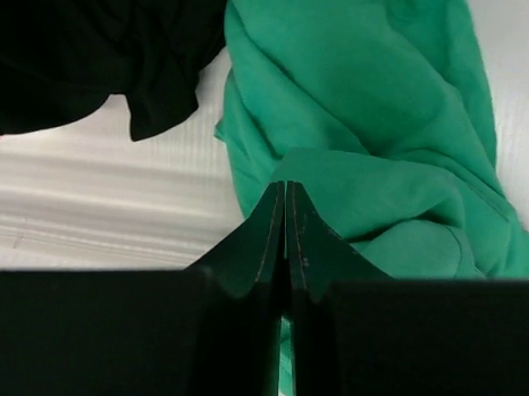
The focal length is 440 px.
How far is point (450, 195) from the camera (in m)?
0.240
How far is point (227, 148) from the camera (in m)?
0.316
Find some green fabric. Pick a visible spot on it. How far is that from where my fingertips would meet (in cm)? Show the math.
Where the fingertips would meet: pixel (284, 194), depth ≈ 14.9 cm
Green fabric: pixel (359, 99), depth ≈ 27.1 cm
Ahead = object depth - fingertip depth = 27.1 - 14.9 = 12.2 cm
Right of the fingertips ≈ 4.5 cm
Down from the fingertips ≈ -4.4 cm
Distance = √(ahead² + right² + down²) = √(12.2² + 4.5² + (-4.4)²) = 13.7 cm
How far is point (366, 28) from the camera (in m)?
0.262
